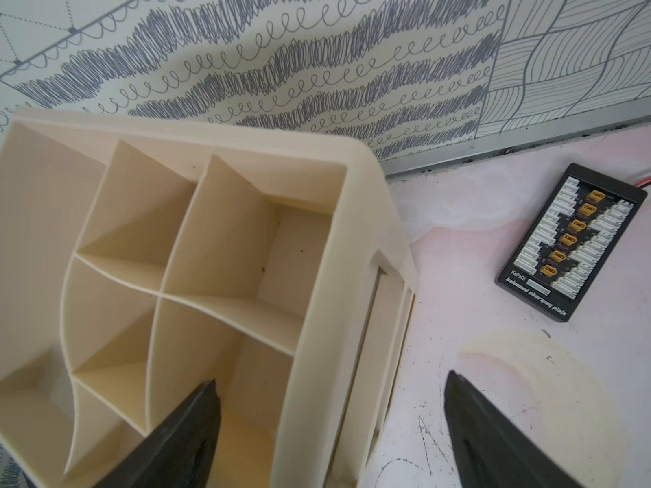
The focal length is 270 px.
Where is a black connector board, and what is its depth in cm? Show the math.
Position in the image: (571, 238)
Endpoints: (529, 303), (609, 176)
Apparent size = √((609 - 529)² + (303 - 176)²) = 150 px
True size ≈ 14.3 cm
Depth = focal length × true size / apparent size = 270 × 14.3 / 150 = 25.7 cm
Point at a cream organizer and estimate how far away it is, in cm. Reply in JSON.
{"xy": [178, 255], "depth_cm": 9.4}
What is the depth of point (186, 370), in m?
0.108
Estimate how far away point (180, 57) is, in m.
0.227
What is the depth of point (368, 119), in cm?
31.2
